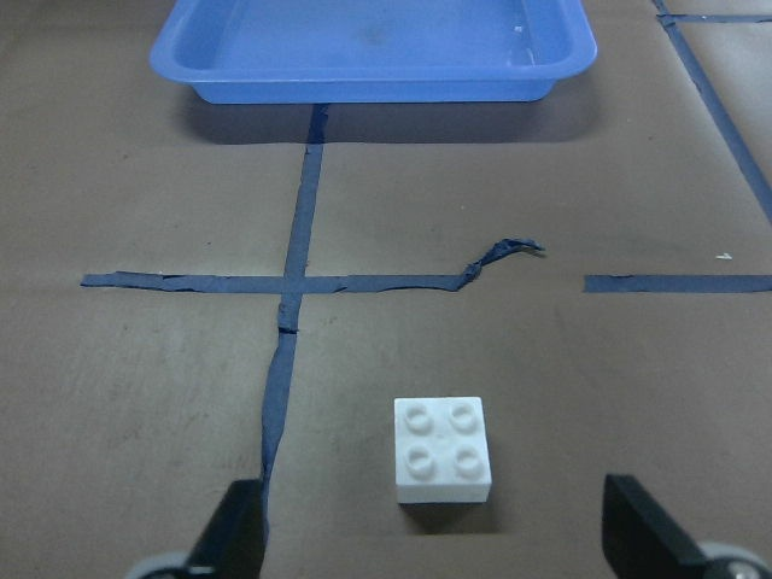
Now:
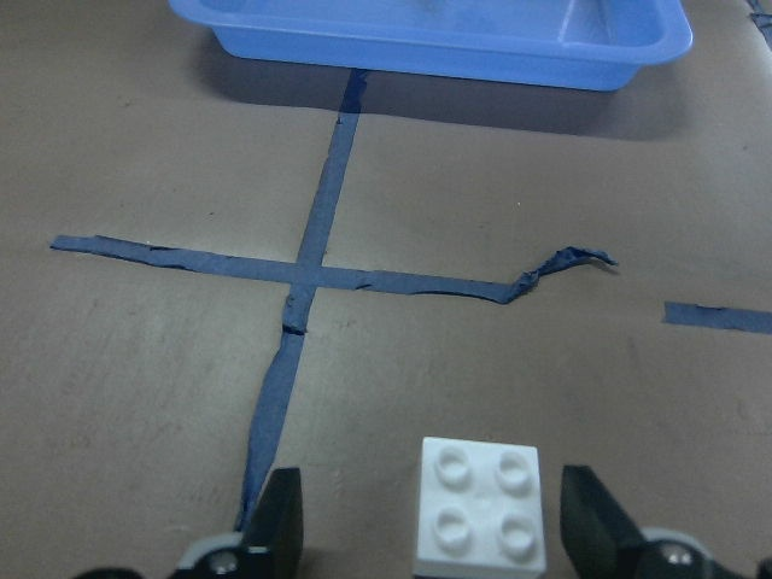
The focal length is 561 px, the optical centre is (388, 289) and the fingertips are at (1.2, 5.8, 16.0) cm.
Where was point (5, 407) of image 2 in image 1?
[66, 415]
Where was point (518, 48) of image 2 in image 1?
[450, 78]
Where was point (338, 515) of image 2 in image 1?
[336, 467]
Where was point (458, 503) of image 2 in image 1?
[423, 443]
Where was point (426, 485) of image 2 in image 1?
[399, 433]
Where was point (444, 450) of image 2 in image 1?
[410, 406]
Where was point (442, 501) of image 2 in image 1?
[411, 442]
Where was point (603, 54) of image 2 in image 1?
[523, 74]
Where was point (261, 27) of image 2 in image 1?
[232, 80]
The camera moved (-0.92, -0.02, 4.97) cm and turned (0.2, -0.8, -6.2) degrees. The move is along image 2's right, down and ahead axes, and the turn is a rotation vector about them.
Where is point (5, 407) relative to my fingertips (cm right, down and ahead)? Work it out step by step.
In image 1: (66, 415)
Lens distortion: small
Corrected for the turn = (66, 415) rotated by (-0.2, 0.8, 6.2) degrees = (64, 381)
Shift in x = 64 - 5 = 59 px
Pixels from centre = 64 - 388 = -324 px
Depth = (focal length × move right - pixels from centre × move ahead) / shift = (561 × (-0.92) - (-324) × 4.97) / 59 = (-516.12 - (-1610.28)) / 59 = 1094.16 / 59 = 18.5 cm
Right of the camera = (x - centre x) × depth / focal length = (5 - 388) × 18.5 / 561 = -12.6 cm
Down from the camera = (y - centre y) × depth / focal length = (407 - 289) × 18.5 / 561 = 3.9 cm
Offset = (right, down, depth) - fingertips = (-12.6, 3.9, 18.5) - (1.2, 5.8, 16.0) = (-13.8, -1.9, 2.5) cm
Is that point where the fingertips would close? no
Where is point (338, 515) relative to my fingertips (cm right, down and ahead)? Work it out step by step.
In image 1: (336, 467)
Lens distortion: small
Corrected for the turn = (336, 467) rotated by (-0.2, 0.8, 6.2) degrees = (325, 463)
Shift in y = 463 - 515 = -52 px
Pixels from centre = 463 - 289 = 174 px
Depth = (focal length × move down - pixels from centre × move ahead) / shift = (561 × (-0.02) - 174 × 4.97) / (-52) = (-11.22 - 864.78) / (-52) = -876 / (-52) = 16.8 cm
Right of the camera = (x - centre x) × depth / focal length = (338 - 388) × 16.8 / 561 = -1.5 cm
Down from the camera = (y - centre y) × depth / focal length = (515 - 289) × 16.8 / 561 = 6.8 cm
Offset = (right, down, depth) - fingertips = (-1.5, 6.8, 16.8) - (1.2, 5.8, 16.0) = (-2.7, 1.0, 0.8) cm
Is that point where the fingertips would close? maybe
